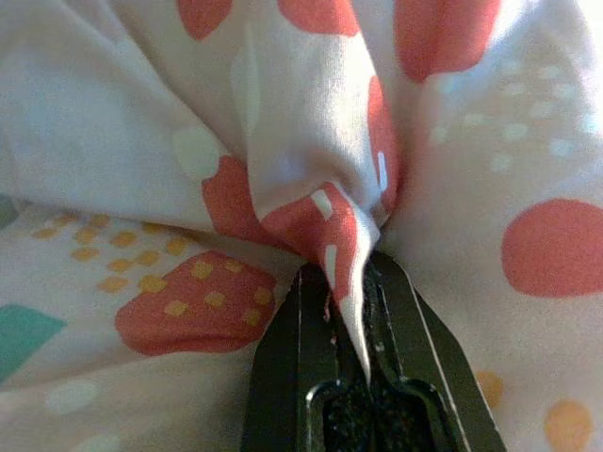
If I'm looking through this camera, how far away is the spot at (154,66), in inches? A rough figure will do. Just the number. 3
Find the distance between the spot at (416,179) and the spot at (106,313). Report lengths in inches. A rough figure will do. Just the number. 3
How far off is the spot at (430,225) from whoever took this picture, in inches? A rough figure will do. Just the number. 3
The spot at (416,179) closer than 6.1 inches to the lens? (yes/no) yes
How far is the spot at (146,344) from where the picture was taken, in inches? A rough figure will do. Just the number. 3
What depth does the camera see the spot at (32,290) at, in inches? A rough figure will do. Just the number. 3
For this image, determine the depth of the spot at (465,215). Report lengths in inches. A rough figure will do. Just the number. 3
